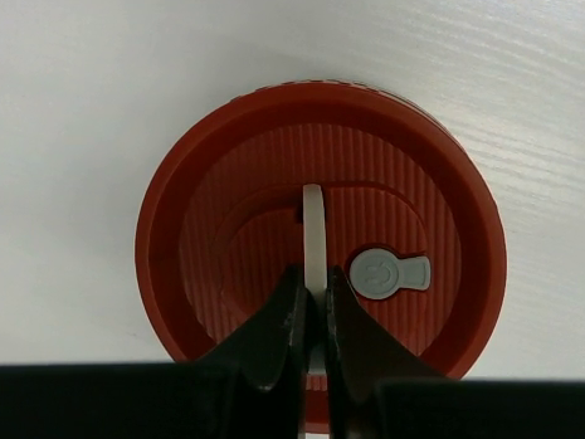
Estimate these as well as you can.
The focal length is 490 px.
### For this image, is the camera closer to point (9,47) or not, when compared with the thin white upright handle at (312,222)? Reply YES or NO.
NO

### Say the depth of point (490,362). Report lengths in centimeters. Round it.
That's 21 cm.

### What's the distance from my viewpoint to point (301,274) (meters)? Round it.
Somewhere near 0.13 m.

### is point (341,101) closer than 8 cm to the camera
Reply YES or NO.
NO

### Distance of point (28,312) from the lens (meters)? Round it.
The camera is 0.24 m from point (28,312).

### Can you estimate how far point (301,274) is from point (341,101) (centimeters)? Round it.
Around 5 cm, point to point.

